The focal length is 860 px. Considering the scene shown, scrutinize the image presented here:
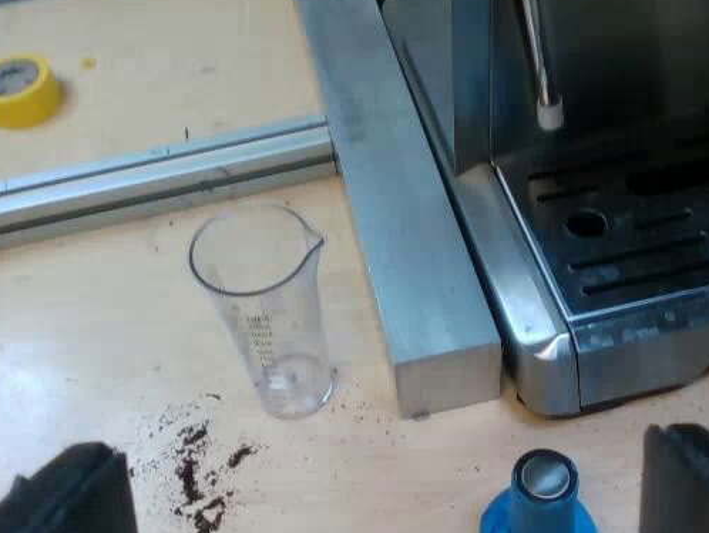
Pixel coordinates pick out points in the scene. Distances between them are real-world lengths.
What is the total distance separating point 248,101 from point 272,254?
23.2 cm

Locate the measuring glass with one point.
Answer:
(262, 308)

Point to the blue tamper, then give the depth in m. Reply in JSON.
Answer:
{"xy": [538, 528], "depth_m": 0.331}

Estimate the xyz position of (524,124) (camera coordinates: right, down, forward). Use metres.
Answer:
(0.087, -0.072, 0.445)

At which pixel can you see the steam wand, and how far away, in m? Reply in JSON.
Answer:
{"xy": [538, 60], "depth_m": 0.412}

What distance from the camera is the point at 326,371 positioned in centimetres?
42.3

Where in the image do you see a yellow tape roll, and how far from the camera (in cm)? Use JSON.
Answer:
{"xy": [17, 90], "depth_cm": 60.1}

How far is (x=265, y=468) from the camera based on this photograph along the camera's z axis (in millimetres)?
416

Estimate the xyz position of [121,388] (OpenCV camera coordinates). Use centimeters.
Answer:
(-12.3, 6.4, 45.5)

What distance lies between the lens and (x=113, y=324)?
48.4 cm

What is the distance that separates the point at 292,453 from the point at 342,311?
3.52 inches

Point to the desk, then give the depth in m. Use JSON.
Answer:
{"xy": [69, 356], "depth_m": 0.472}

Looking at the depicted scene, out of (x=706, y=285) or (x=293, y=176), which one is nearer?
(x=706, y=285)

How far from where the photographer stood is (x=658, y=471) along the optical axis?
11.1 centimetres

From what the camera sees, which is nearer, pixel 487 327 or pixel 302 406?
pixel 487 327

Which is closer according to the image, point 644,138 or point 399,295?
point 399,295

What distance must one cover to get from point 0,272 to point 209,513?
0.706ft

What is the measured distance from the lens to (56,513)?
9.3 cm

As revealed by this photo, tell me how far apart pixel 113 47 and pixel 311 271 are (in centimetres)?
37.6

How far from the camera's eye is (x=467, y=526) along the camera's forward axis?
386mm

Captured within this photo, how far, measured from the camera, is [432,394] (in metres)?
0.411

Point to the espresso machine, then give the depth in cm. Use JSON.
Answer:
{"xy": [467, 60], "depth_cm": 41.4}

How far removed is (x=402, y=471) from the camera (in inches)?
16.03
